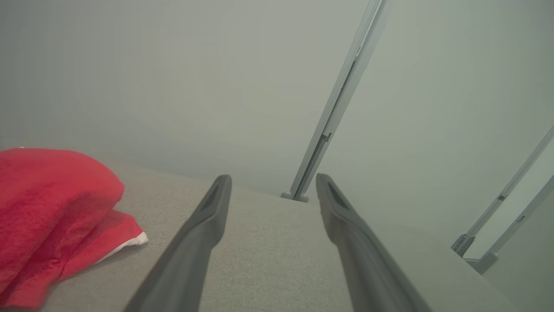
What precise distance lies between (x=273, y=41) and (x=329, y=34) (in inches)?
6.52

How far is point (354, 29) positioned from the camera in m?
0.613

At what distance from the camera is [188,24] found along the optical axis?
530 mm

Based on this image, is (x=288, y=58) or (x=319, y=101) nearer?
(x=288, y=58)

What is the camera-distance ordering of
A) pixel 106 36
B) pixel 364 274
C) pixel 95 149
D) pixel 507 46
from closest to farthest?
pixel 364 274
pixel 106 36
pixel 95 149
pixel 507 46

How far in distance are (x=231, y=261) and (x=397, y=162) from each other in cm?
78.3

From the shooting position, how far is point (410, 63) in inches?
26.77

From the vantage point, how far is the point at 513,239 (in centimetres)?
109.0

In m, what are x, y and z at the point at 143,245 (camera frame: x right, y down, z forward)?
(-0.168, 0.098, 0.259)

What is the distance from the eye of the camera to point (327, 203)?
87 millimetres

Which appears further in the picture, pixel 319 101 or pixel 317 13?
pixel 319 101

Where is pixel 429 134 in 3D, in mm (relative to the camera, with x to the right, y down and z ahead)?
(582, -122, 802)

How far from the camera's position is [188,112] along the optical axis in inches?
24.48

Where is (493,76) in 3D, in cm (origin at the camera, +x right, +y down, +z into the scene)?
(78.8, -32.7, 73.7)

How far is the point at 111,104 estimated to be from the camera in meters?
0.570

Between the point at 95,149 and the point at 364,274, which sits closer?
the point at 364,274

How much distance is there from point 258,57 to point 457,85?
2.322ft

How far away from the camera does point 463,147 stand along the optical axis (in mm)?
849

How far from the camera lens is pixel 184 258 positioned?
63 millimetres

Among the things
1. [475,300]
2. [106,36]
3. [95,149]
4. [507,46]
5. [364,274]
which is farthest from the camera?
[507,46]

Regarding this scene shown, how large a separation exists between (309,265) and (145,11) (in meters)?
0.672

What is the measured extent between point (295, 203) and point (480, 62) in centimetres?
83.2

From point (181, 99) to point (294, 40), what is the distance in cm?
36.1
